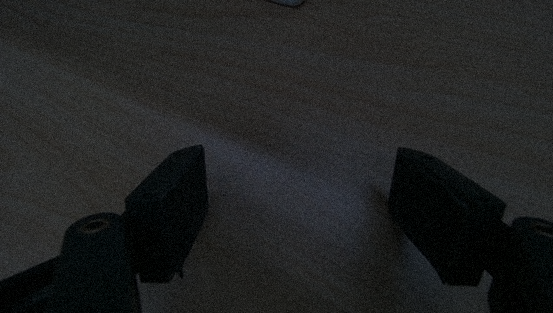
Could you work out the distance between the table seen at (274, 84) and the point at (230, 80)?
approximately 2 cm
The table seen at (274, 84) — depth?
approximately 13 cm
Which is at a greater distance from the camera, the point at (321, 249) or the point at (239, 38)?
the point at (239, 38)
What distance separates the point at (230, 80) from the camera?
approximately 13 cm
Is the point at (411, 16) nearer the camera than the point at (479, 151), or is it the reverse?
the point at (479, 151)
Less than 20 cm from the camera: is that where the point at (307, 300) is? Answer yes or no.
yes
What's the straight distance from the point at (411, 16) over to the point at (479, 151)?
approximately 9 cm
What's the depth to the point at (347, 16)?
approximately 16 cm
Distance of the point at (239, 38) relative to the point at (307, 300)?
approximately 12 cm
